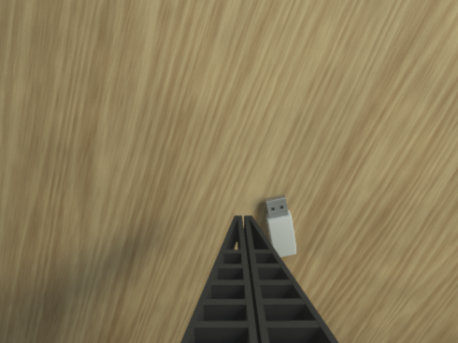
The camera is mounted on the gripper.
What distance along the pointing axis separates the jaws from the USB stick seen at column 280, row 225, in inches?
About 1.6 inches along the axis.
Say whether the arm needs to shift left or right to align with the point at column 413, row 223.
That's right.
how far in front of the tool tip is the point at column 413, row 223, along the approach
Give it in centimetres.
I'd say 5.1 centimetres.
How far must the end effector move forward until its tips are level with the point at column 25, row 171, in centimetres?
4.8 centimetres or so.
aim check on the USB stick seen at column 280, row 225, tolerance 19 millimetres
no
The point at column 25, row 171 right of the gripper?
no
